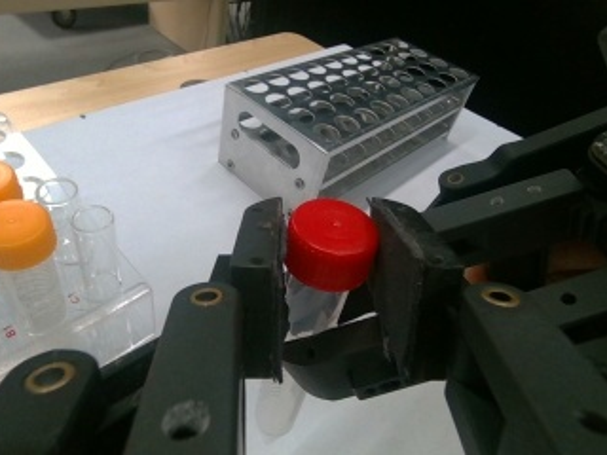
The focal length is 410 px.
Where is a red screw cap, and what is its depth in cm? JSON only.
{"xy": [332, 237], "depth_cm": 9.2}
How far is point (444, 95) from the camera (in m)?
0.370
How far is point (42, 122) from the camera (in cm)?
38.6
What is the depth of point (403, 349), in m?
0.081
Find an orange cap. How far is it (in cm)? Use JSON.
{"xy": [12, 230], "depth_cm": 12.1}
